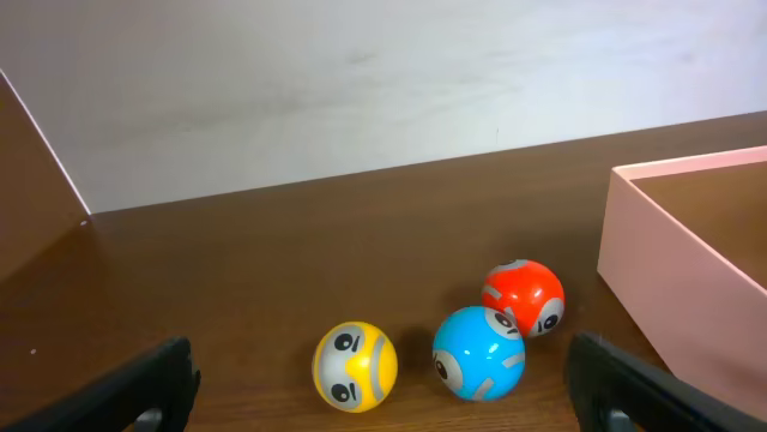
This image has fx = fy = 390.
need width of the blue ball at (477,352)
(A) 5.6 cm
(B) 3.9 cm
(C) 8.1 cm
(D) 11.5 cm
A
Identify the one closer to the camera: the orange ball at (523,292) or the blue ball at (477,352).
(A) the orange ball
(B) the blue ball
B
